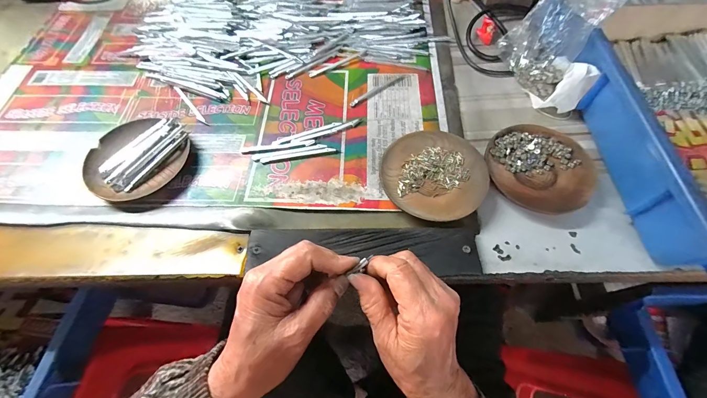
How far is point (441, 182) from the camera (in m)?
0.326
